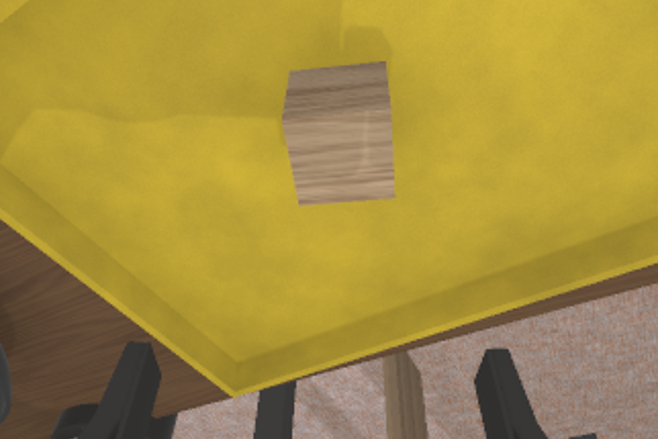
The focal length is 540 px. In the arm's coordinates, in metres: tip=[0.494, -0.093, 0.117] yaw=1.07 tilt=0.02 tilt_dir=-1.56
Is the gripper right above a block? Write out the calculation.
Block: pixel (340, 133)
Where the gripper would land: (327, 173)
Offset right in the picture ≈ 0.004 m
Offset up in the picture ≈ 0.017 m
Picture right, in the arm's axes = (cos(yaw), sin(yaw)) = (cos(1.07), sin(1.07)) = (0.480, 0.877)
Picture up, in the arm's axes = (-sin(yaw), cos(yaw)) = (-0.877, 0.480)
Move = offset right × picture right + offset up × picture up = 0.004 × (0.480, 0.877) + 0.017 × (-0.877, 0.480) = (-0.013, 0.012) m
Target = tip + move = (0.494, -0.093) + (-0.013, 0.012) = (0.481, -0.081) m
Distance to move = √((-0.013)² + 0.012²) = 0.018 m
Lined up (within 0.02 m)? 0.018 < 0.02, so yes
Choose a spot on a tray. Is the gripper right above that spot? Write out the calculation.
Tray: pixel (499, 21)
Where the gripper would land: (327, 173)
Offset right in the picture ≈ 0.062 m
Offset up in the picture ≈ 0.044 m
Picture right, in the arm's axes = (cos(yaw), sin(yaw)) = (cos(1.07), sin(1.07)) = (0.480, 0.877)
Picture up, in the arm's axes = (-sin(yaw), cos(yaw)) = (-0.877, 0.480)
Move = offset right × picture right + offset up × picture up = 0.062 × (0.480, 0.877) + 0.044 × (-0.877, 0.480) = (-0.009, 0.075) m
Target = tip + move = (0.494, -0.093) + (-0.009, 0.075) = (0.485, -0.018) m
Distance to move = √((-0.009)² + 0.075²) = 0.076 m
Lined up (within 0.02 m)? 0.076 ≥ 0.02, so no
